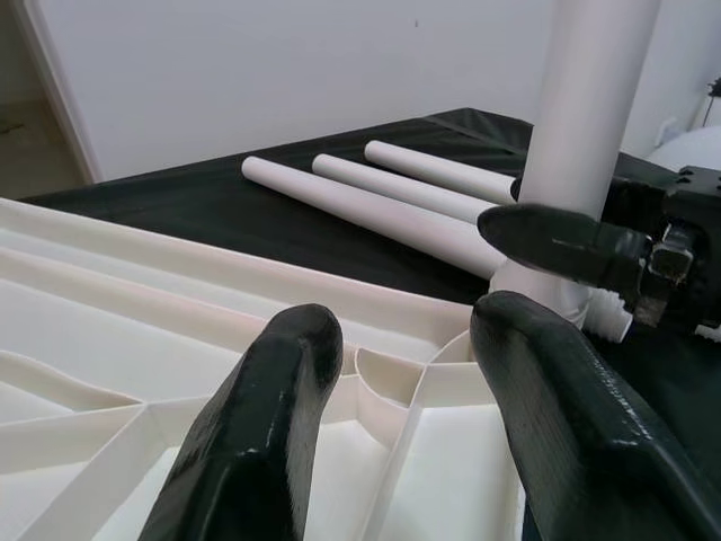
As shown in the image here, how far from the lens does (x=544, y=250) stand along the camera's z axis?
0.190 metres

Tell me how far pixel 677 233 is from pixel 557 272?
0.147ft

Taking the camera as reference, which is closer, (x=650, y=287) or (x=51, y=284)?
(x=650, y=287)

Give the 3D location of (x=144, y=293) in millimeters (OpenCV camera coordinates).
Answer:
(-146, 11, 294)

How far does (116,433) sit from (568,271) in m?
0.195

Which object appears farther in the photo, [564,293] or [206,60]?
[206,60]

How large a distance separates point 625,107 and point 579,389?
15.5cm

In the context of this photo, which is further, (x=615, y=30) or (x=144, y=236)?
(x=144, y=236)

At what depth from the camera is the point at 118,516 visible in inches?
6.47

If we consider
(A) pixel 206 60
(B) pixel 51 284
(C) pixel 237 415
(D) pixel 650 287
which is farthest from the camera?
(A) pixel 206 60

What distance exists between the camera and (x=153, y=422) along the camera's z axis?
19.0 centimetres

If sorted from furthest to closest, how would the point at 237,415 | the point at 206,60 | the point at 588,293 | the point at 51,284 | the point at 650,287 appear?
the point at 206,60 > the point at 51,284 > the point at 588,293 > the point at 650,287 > the point at 237,415

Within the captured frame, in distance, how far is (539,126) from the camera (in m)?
0.191

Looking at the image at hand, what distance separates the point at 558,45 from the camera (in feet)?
0.580

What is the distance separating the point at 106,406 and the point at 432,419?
15.4 centimetres

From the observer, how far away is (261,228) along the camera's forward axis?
38.0cm

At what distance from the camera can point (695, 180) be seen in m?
0.171

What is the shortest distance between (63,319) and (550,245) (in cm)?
28.6

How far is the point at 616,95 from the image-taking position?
0.565ft

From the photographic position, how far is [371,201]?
341mm

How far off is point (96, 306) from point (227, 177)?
0.727ft

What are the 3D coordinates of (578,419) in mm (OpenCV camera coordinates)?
(28, 19, 61)

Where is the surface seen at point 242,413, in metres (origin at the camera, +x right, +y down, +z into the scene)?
(-0.017, 0.019, 0.062)
